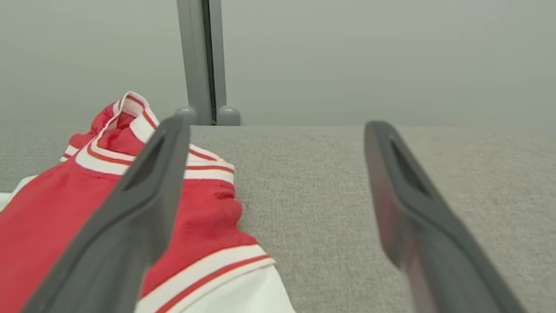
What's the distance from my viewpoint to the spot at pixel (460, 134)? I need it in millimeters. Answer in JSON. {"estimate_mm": 432}
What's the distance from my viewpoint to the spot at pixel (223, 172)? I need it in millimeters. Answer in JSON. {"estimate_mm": 303}
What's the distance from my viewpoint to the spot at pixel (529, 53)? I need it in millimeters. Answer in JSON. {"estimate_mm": 646}
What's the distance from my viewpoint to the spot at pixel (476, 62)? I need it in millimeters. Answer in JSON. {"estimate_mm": 659}
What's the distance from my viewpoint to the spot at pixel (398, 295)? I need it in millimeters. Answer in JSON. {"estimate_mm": 259}
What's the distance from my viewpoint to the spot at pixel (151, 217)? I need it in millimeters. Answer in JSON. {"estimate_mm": 84}
